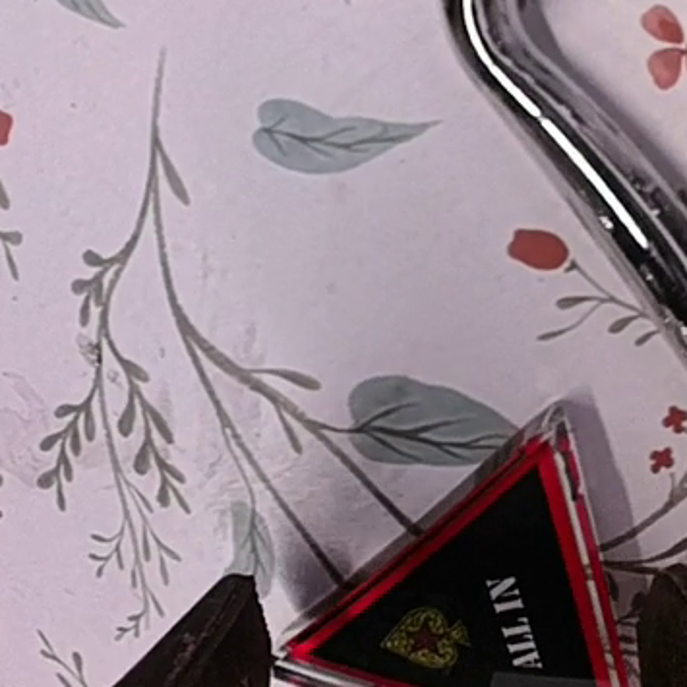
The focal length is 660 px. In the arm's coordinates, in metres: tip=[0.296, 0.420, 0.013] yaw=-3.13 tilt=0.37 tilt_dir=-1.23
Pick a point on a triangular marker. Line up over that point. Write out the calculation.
Triangular marker: pixel (477, 629)
Where the gripper would land: (453, 607)
Offset right in the image ~ 0.003 m
Offset up in the image ~ -0.002 m
Image right, in the arm's axes = (cos(yaw), sin(yaw)) = (cos(-3.13), sin(-3.13)) = (-1.000, -0.012)
Image up, in the arm's axes = (-sin(yaw), cos(yaw)) = (0.012, -1.000)
Move = offset right * image right + offset up * image up = 0.003 * (-1.000, -0.012) + (-0.002) * (0.012, -1.000) = (-0.003, 0.002) m
New position = tip + move = (0.296, 0.420) + (-0.003, 0.002) = (0.293, 0.422) m
Length of the move = sqrt((-0.003)**2 + 0.002**2) = 0.004 m
Lined up to begin with (within 0.02 m)? 0.004 < 0.02, so yes
